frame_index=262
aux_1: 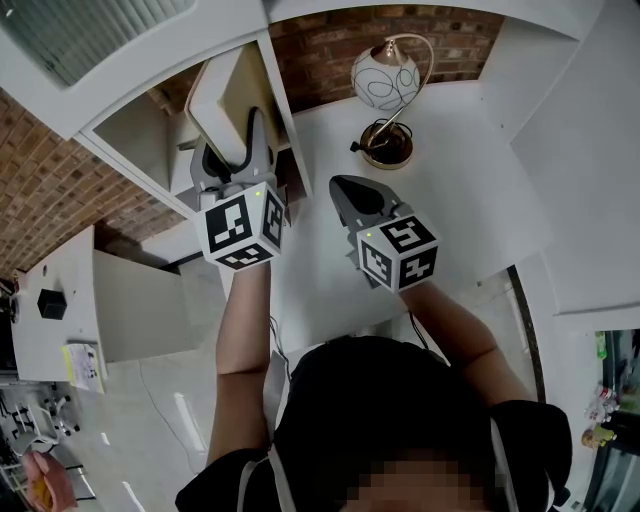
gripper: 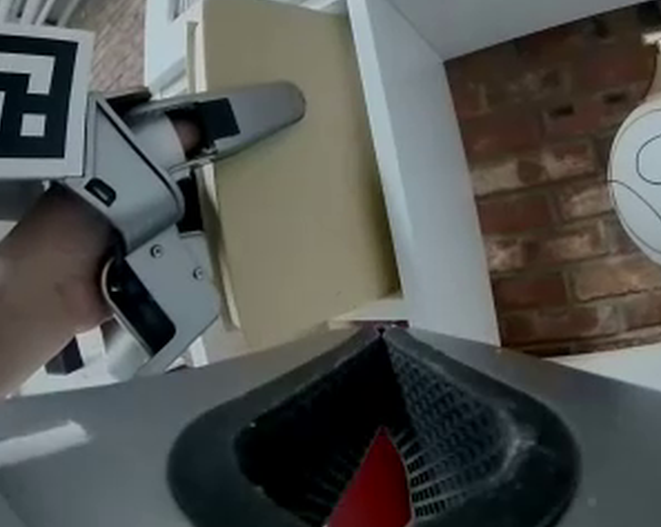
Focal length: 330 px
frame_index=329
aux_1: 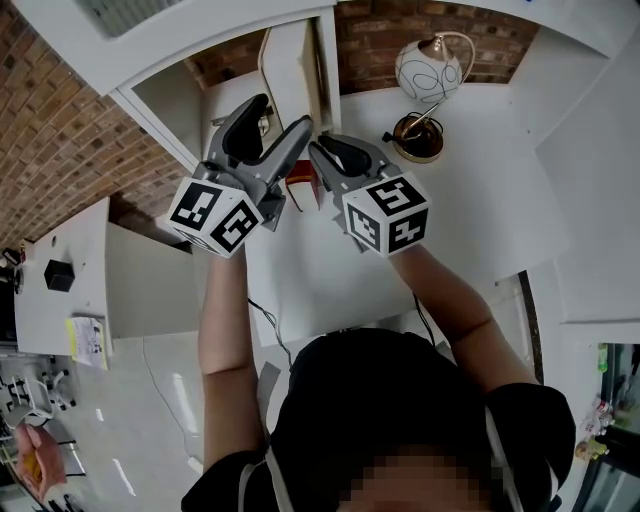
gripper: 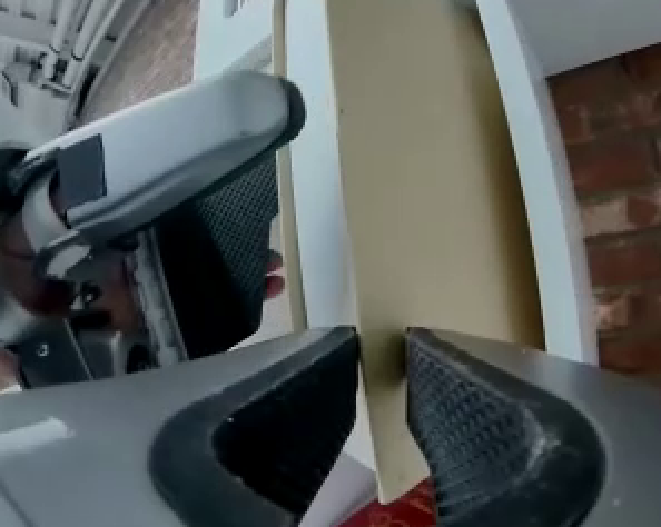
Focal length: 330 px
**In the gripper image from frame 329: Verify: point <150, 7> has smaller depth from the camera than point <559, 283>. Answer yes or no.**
No

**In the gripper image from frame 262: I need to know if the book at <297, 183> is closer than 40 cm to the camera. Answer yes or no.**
Yes

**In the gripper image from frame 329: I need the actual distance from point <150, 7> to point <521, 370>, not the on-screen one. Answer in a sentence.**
From point <150, 7> to point <521, 370> it is 225.1 cm.

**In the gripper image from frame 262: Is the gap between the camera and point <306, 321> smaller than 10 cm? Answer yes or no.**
No

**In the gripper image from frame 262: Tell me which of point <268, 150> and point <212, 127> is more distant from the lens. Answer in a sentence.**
Of point <268, 150> and point <212, 127>, the one with the larger depth is point <268, 150>.

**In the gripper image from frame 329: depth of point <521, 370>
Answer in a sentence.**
The camera is separated from point <521, 370> by 7.6 cm.

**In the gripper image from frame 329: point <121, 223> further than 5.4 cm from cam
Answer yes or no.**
Yes

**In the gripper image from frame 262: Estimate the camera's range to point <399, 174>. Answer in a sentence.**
Relative to the camera, point <399, 174> sits at a depth of 21.2 cm.

